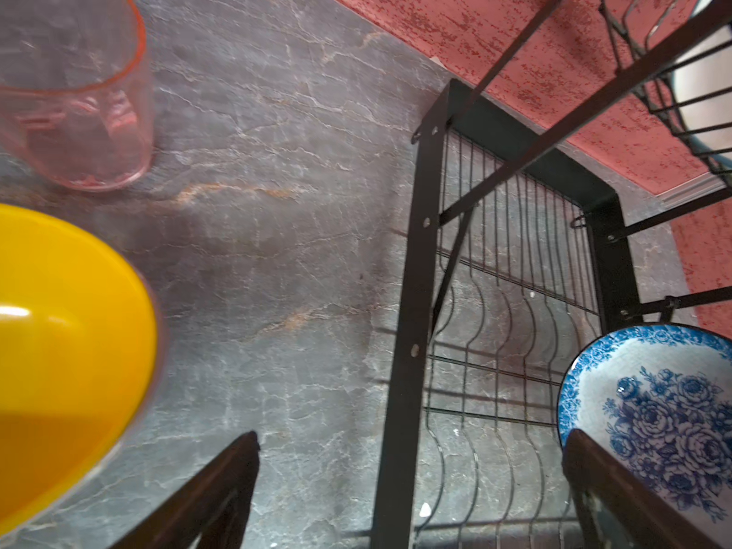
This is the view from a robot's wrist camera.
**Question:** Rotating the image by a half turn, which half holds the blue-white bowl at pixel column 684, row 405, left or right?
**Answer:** Left

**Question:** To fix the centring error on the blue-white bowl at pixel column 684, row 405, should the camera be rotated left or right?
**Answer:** Right

